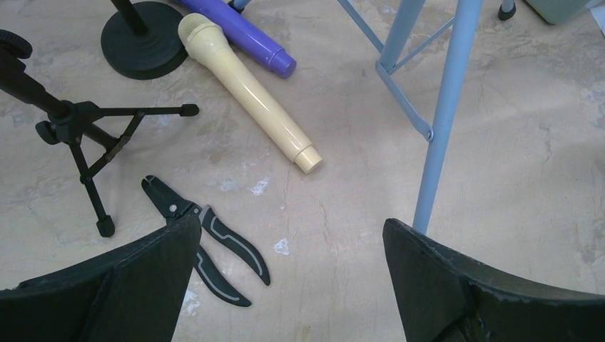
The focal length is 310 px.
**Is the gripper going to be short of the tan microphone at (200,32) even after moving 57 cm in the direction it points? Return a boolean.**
false

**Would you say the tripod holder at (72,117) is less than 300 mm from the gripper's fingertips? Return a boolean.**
true

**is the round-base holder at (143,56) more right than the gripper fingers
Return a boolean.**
false

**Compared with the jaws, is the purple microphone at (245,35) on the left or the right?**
left

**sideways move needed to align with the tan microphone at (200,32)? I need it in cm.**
left 11.3 cm

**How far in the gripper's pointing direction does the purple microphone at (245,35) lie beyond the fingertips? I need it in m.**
~0.287 m

